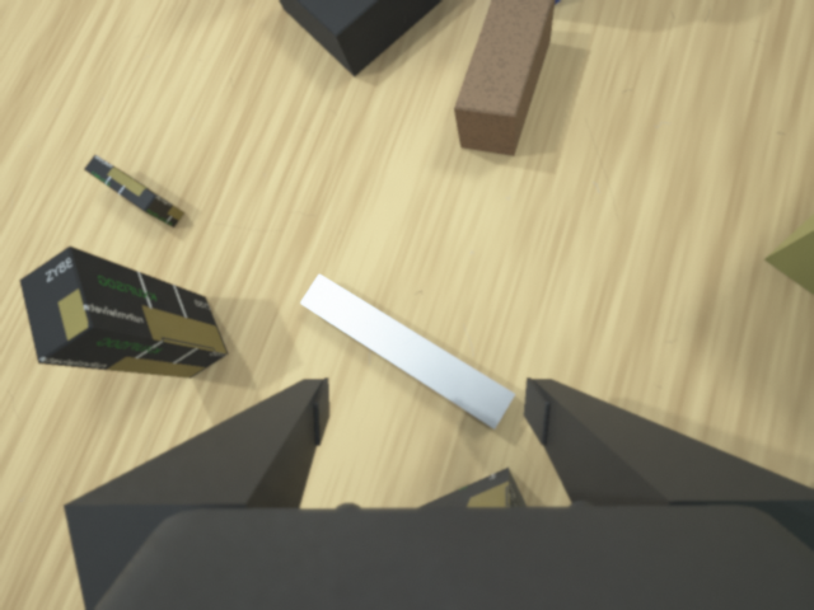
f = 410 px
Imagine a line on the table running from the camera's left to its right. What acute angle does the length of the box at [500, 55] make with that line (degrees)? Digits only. 71
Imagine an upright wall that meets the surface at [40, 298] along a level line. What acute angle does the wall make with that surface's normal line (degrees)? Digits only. 0
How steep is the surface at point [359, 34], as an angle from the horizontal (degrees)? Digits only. 90
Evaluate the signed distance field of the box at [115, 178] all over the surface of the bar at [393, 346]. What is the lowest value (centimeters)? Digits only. 11.1
